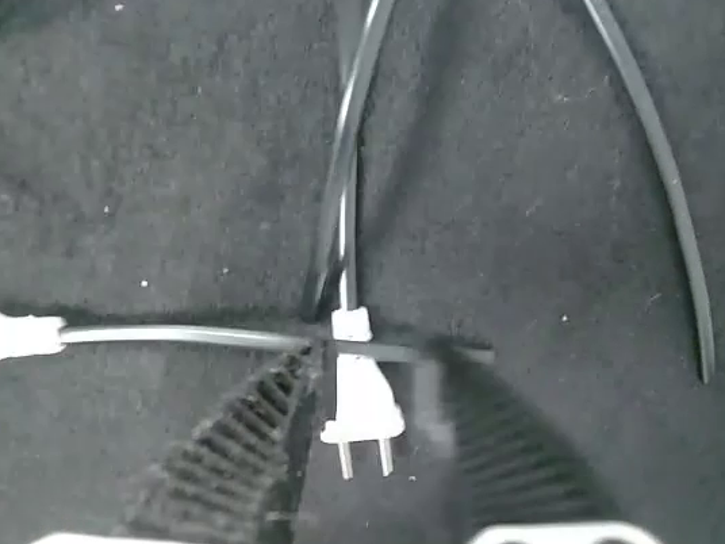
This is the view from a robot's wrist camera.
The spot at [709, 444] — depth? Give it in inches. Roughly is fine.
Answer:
I'd say 8 in.
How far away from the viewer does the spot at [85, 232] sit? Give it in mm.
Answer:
Maybe 175 mm.
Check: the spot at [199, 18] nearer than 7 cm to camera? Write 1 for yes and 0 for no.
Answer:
0
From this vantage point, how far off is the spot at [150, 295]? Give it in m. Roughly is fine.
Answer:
0.18 m.
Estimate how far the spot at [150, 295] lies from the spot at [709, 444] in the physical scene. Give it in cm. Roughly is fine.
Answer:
That's roughly 18 cm.
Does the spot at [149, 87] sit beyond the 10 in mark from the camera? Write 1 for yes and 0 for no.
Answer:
0
